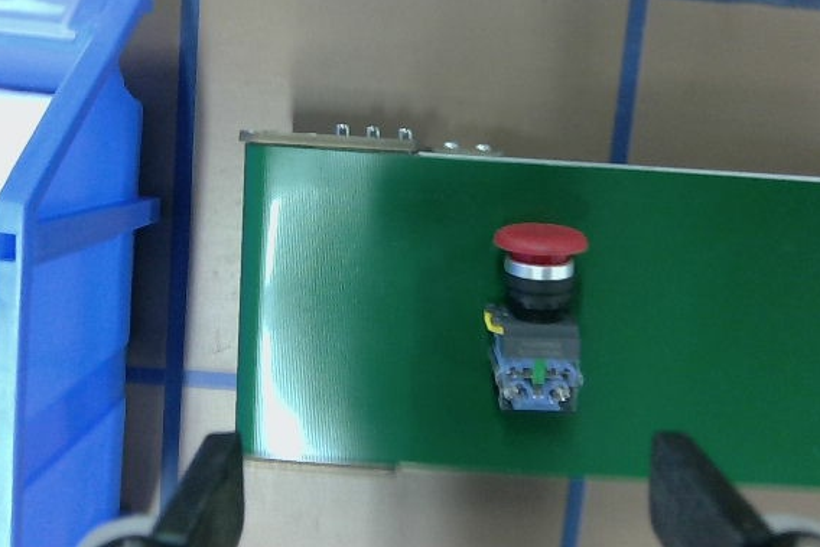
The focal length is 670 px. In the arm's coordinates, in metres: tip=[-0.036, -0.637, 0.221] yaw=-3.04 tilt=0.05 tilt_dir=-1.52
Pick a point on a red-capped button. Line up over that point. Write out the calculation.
Red-capped button: pixel (533, 244)
Spot straight below the gripper: (430, 309)
Error right in the picture ≈ 0.044 m
Error up in the picture ≈ 0.031 m
Picture right, in the arm's axes = (cos(yaw), sin(yaw)) = (cos(-3.04), sin(-3.04)) = (-0.995, -0.101)
Picture up, in the arm's axes = (-sin(yaw), cos(yaw)) = (0.101, -0.995)
Move = error right × picture right + error up × picture up = 0.044 × (-0.995, -0.101) + 0.031 × (0.101, -0.995) = (-0.041, -0.035) m
Target = tip + move = (-0.036, -0.637) + (-0.041, -0.035) = (-0.077, -0.672) m
Length of the move = √((-0.041)² + (-0.035)²) = 0.054 m
Lined up already (within 0.02 m)? 0.054 ≥ 0.02, so no
